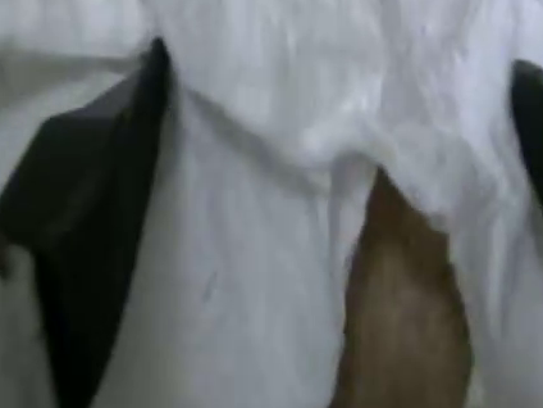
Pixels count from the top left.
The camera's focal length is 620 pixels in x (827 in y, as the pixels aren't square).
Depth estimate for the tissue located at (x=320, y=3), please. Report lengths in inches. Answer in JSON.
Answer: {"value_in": 4.9}
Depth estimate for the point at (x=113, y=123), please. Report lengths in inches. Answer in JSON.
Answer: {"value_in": 4.1}
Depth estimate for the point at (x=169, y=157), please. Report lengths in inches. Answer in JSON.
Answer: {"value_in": 4.9}
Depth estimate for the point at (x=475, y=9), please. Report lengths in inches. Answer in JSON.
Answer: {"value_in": 5.1}
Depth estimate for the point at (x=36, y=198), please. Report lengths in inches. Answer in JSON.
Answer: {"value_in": 3.6}
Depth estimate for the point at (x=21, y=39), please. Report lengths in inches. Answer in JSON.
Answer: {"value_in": 5.2}
